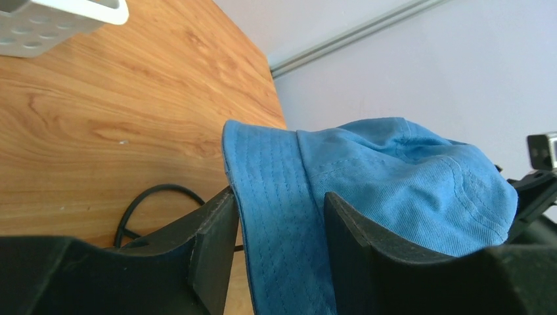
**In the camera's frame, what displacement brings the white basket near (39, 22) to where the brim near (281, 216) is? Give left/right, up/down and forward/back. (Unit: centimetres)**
Right: 14 cm, down: 10 cm and back: 2 cm

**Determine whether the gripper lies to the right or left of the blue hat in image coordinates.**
Left

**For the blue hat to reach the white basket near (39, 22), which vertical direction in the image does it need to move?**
Up

